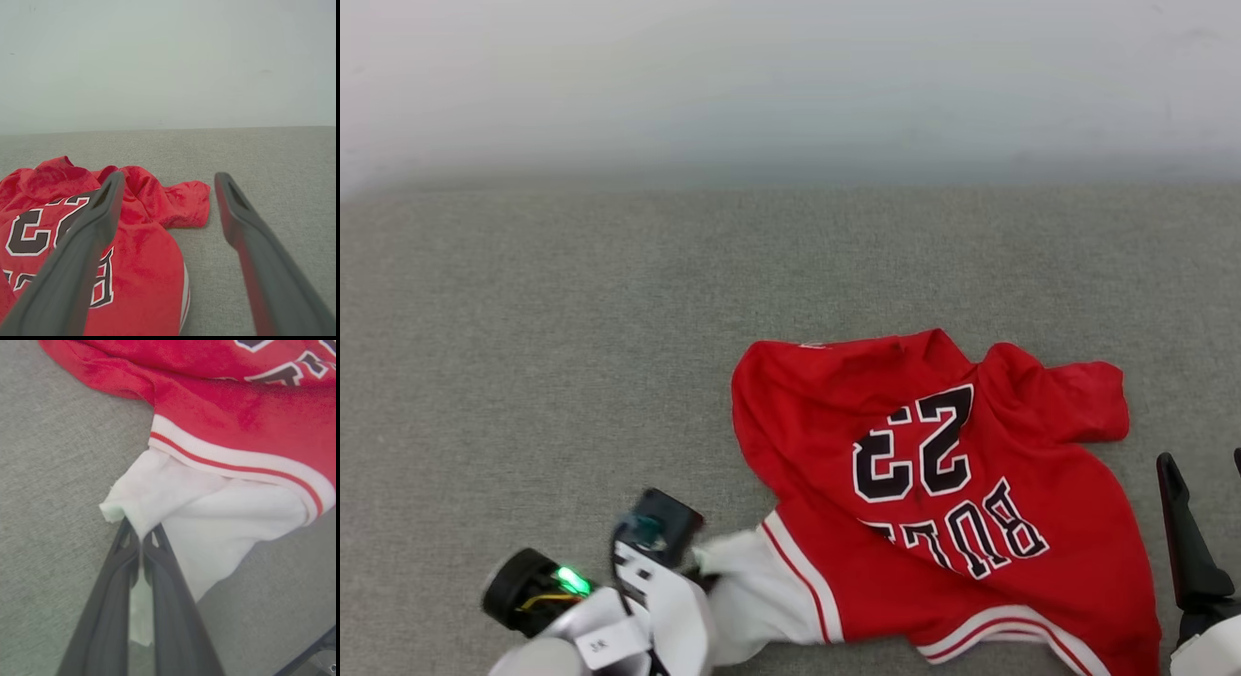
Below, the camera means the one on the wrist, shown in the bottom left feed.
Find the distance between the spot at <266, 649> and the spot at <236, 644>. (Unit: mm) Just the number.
19
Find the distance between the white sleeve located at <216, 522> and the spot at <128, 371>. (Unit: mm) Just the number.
105
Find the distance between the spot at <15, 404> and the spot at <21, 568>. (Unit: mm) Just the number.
101
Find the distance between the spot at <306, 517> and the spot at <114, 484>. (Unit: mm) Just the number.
107
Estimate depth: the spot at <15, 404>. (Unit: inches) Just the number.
5.2
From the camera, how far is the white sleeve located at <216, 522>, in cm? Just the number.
12.7
